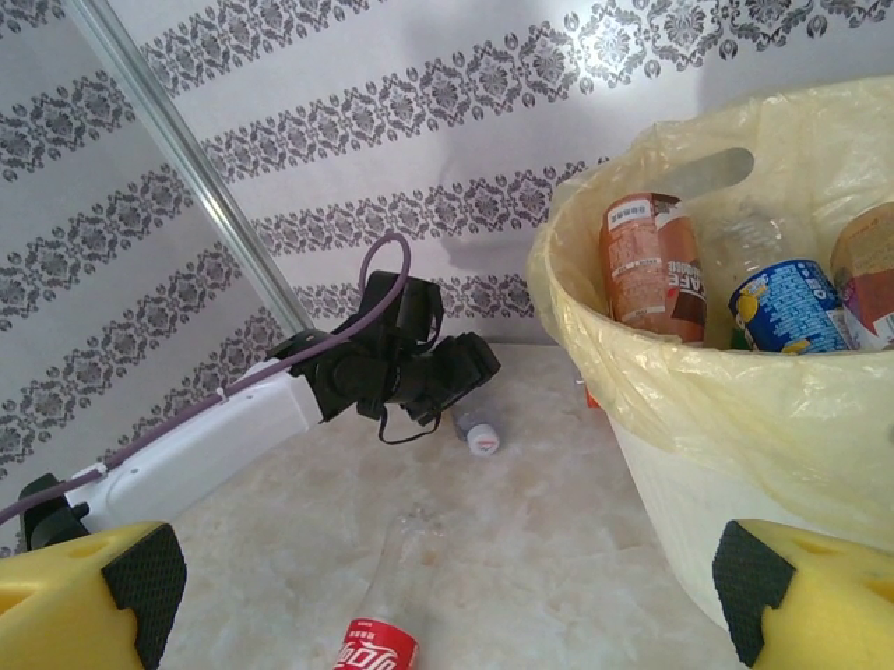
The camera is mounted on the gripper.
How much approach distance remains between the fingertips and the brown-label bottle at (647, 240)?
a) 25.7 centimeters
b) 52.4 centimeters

a) 25.7 centimeters

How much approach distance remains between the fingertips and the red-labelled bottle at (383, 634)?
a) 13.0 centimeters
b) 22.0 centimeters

b) 22.0 centimeters

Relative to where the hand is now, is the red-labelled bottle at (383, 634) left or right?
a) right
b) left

b) left

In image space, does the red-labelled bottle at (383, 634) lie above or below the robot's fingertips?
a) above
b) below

b) below

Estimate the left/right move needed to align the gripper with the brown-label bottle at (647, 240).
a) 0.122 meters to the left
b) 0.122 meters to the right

b) 0.122 meters to the right

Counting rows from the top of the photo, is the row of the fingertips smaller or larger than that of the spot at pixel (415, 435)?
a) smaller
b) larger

b) larger

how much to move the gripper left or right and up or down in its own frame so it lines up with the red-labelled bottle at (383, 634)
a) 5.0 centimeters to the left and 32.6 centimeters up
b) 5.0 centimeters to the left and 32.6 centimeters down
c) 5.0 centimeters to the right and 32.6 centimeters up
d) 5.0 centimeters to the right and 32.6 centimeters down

b) 5.0 centimeters to the left and 32.6 centimeters down

